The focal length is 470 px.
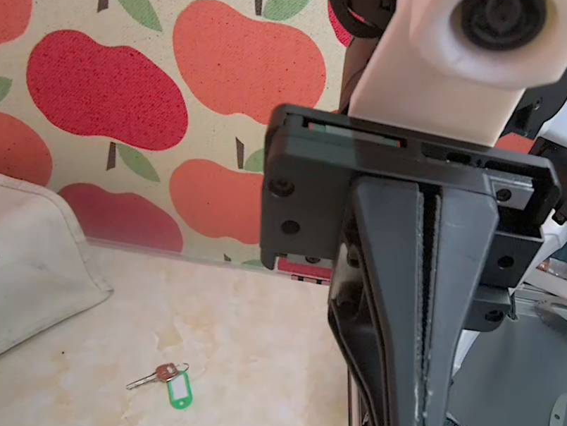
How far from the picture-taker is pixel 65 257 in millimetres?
658

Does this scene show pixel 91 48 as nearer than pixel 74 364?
No

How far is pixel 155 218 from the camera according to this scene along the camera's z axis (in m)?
0.81

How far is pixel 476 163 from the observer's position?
0.514ft

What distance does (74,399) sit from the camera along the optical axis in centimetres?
55.9

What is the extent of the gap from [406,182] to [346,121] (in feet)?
0.10

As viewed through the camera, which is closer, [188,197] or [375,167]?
[375,167]

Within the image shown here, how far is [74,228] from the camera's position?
67.0cm

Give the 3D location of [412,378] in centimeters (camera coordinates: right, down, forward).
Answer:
(3.3, 3.9, 11.4)

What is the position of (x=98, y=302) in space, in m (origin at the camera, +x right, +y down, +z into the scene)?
(-0.219, 0.108, 0.671)

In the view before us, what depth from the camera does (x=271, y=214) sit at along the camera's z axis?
0.537 ft

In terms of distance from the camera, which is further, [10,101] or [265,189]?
[10,101]

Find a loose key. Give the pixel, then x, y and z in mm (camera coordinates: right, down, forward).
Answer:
[172, 381], at (-121, 184, 588)

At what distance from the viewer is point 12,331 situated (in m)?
0.60

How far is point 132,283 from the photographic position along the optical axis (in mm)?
704

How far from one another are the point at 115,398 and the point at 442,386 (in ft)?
1.71

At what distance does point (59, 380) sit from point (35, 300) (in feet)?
0.32

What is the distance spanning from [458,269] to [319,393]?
50.6cm
